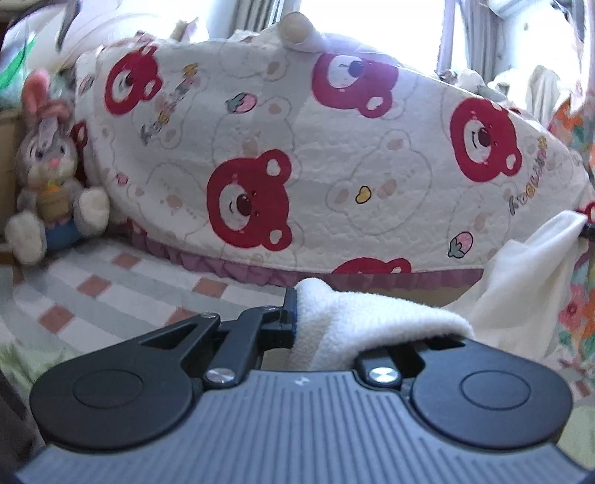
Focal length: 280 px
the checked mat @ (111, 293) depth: 46.4 centimetres
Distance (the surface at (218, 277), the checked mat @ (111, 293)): 25.9 centimetres
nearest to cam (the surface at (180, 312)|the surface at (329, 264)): the surface at (180, 312)
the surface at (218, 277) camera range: 63.3 centimetres
